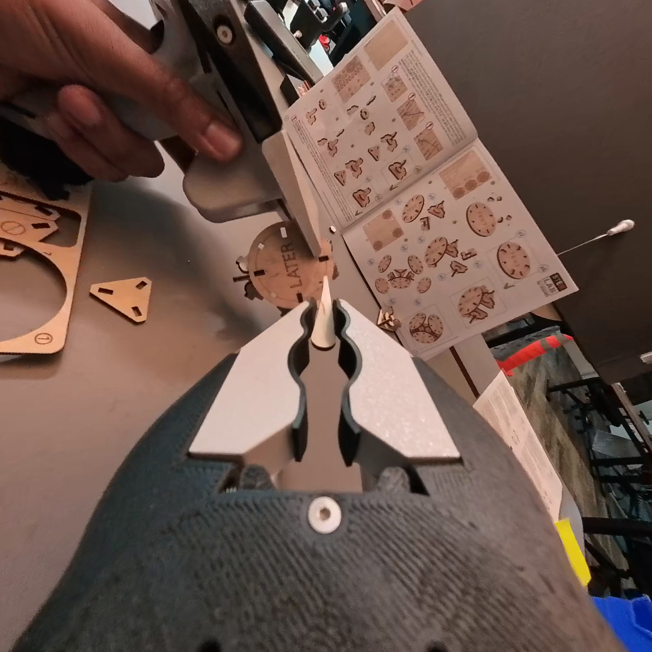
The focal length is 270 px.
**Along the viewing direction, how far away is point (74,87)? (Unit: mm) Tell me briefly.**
About 114 millimeters from the camera.

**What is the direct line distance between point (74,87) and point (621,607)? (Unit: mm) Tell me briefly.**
Just about 471 millimeters.

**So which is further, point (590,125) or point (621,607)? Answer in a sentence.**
My answer is point (590,125).

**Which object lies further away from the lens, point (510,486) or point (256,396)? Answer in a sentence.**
It's point (256,396).

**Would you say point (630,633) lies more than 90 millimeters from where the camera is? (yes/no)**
Yes

